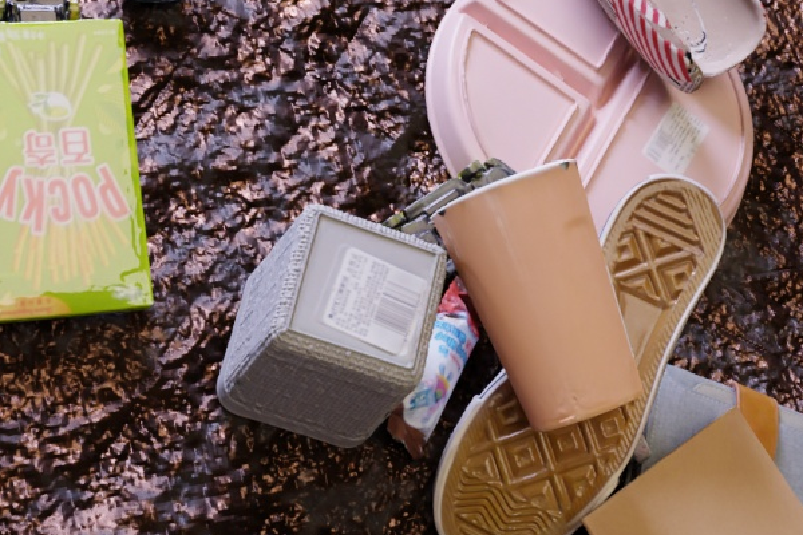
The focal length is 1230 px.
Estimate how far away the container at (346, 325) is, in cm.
64.0
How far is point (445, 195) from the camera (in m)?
0.704
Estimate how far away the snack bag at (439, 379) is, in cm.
69.4
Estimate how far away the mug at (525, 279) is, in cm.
61.8
